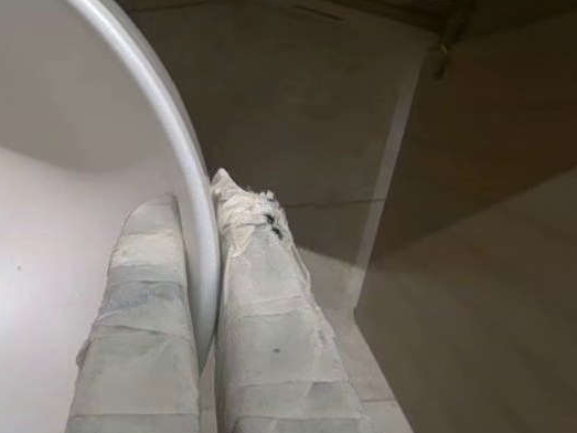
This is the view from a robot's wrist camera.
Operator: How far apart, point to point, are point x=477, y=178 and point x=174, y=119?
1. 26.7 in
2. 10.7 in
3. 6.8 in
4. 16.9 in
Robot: 1.
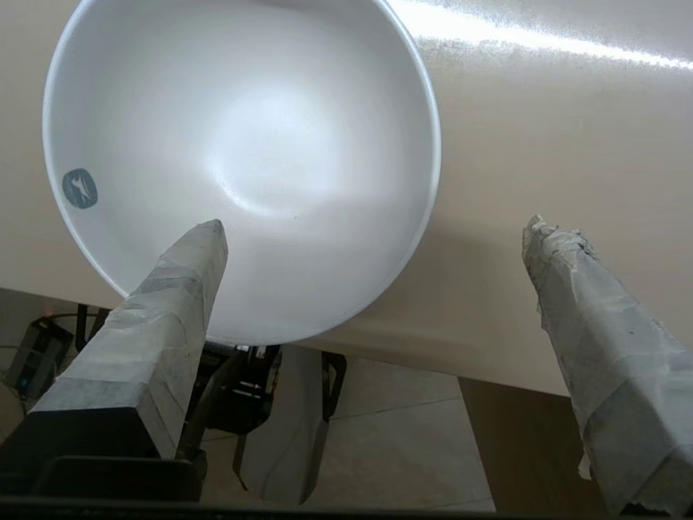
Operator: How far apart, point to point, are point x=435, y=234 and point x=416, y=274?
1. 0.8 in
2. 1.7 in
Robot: 1.
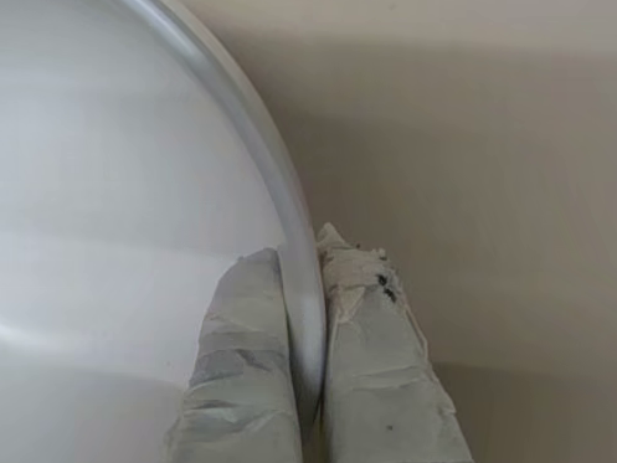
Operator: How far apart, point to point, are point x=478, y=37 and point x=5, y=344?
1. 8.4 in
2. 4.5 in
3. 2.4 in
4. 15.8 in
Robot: 2.
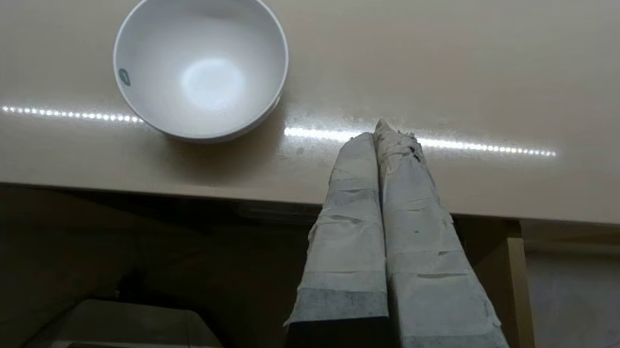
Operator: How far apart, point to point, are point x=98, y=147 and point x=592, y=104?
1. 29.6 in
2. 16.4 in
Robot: 2.
